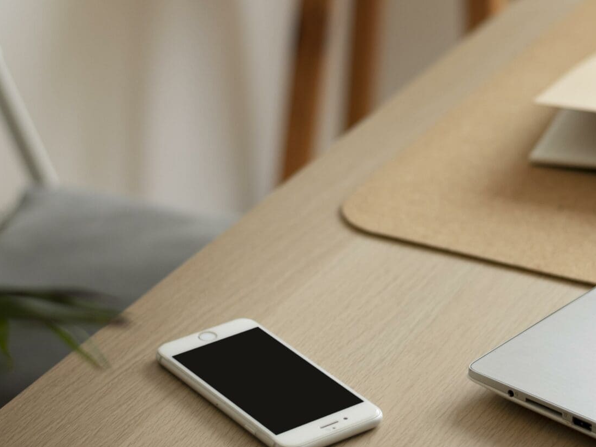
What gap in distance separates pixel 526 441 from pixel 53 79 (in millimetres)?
1253

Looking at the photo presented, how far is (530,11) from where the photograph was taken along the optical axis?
1174 millimetres

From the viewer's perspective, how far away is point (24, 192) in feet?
4.73

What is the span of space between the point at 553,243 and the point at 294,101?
124cm

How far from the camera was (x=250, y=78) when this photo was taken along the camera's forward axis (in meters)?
2.26

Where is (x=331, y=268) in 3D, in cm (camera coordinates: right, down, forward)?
(2, 3, 84)

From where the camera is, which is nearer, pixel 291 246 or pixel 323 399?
pixel 323 399

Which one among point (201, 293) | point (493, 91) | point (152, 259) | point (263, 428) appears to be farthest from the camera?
point (152, 259)

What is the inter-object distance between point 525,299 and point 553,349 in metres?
0.08

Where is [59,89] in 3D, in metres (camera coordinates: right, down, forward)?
(-0.31, -0.18, 1.83)

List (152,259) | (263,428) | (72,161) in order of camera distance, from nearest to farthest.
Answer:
1. (263,428)
2. (152,259)
3. (72,161)

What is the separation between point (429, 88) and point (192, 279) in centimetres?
30

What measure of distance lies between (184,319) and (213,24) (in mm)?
1356

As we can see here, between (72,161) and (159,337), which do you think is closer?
(159,337)

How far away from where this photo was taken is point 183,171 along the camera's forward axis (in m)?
2.14

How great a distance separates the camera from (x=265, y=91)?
2.31m

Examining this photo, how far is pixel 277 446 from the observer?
68 cm

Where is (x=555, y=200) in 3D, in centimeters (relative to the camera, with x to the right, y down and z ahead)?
(17, -1, 88)

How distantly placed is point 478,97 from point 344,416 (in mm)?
407

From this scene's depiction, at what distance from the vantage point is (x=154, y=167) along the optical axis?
2059 mm

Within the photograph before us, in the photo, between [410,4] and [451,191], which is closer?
[451,191]

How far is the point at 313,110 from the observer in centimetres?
204

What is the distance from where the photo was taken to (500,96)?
3.36ft
